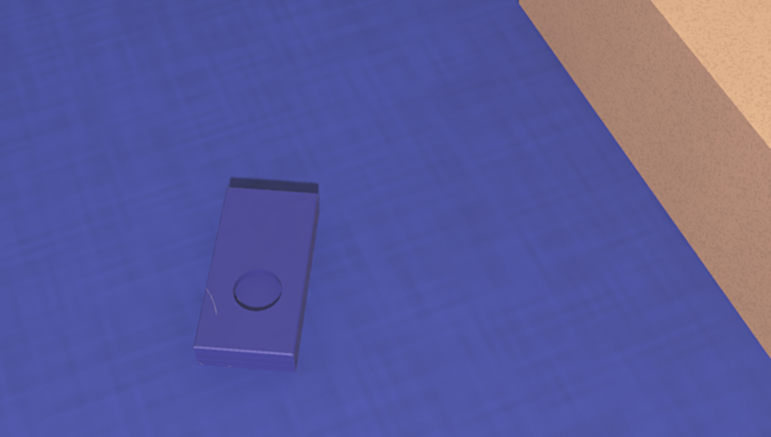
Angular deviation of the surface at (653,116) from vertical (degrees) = 0
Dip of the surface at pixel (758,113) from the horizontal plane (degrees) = 0
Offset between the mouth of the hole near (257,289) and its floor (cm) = 0.3
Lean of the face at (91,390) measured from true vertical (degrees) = 90
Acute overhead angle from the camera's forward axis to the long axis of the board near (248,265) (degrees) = 5
